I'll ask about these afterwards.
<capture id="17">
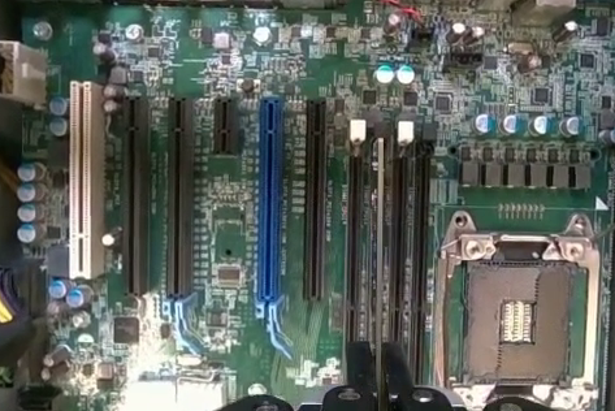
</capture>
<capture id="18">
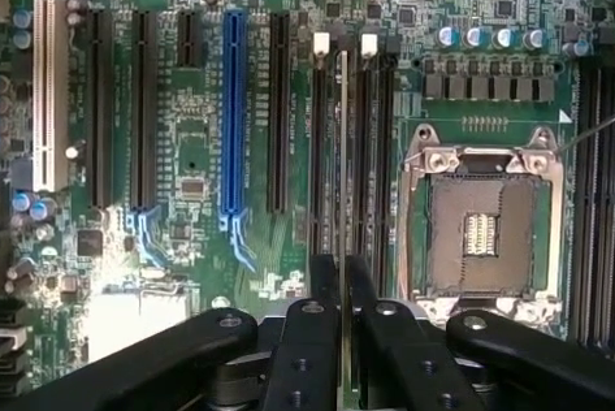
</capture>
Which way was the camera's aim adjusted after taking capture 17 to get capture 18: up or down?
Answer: down
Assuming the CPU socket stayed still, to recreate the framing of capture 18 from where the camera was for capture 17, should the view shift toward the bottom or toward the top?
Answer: toward the bottom
